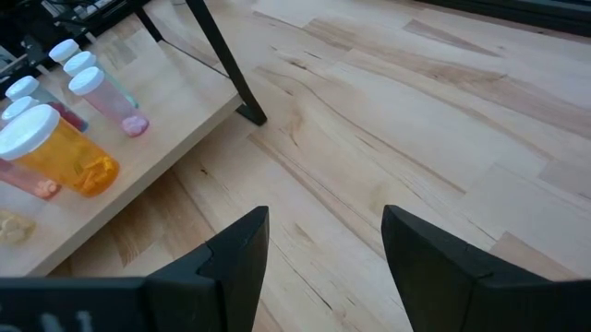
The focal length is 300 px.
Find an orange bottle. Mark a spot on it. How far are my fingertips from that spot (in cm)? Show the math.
Where the fingertips would meet: at (325, 218), depth ≈ 10.9 cm
Orange bottle: at (60, 152), depth ≈ 21.8 cm
Forward = object depth - fingertip depth = 21.8 - 10.9 = 10.9 cm
Right of the fingertips ≈ -18.3 cm
Down from the fingertips ≈ -2.9 cm
Distance = √(forward² + right² + down²) = √(10.9² + (-18.3)² + (-2.9)²) = 21.5 cm
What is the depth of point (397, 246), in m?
0.09
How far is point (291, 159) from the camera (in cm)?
26.2
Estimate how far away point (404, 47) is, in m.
0.30
